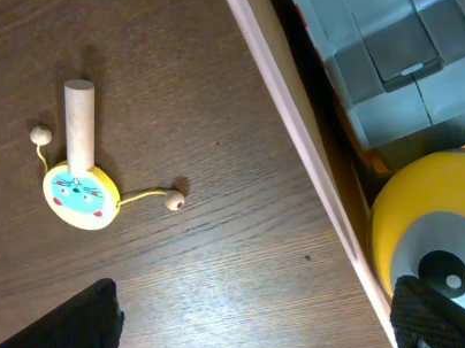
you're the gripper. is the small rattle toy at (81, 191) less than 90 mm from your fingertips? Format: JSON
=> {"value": false}
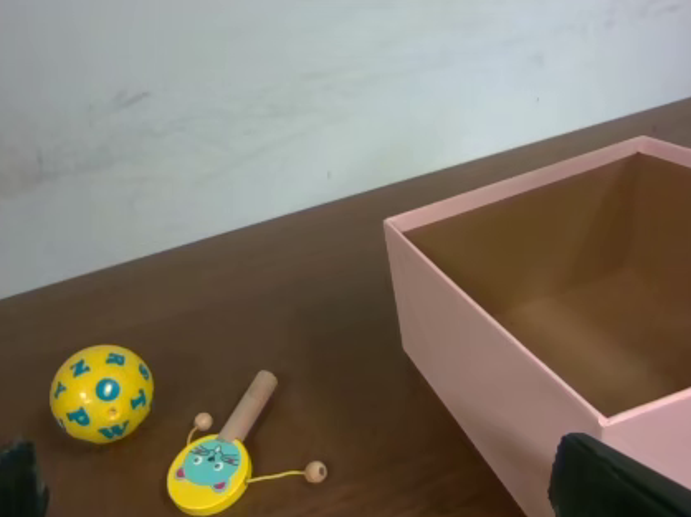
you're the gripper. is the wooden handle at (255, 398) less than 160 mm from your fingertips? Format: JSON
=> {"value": false}
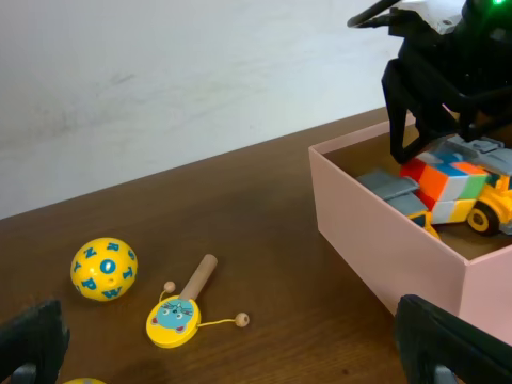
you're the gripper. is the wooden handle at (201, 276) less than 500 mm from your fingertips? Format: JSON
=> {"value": true}
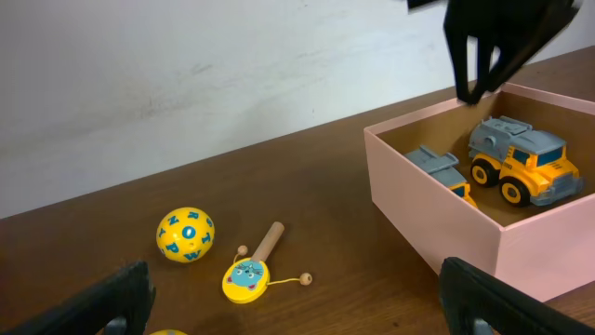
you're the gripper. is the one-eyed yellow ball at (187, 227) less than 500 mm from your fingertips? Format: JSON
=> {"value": true}
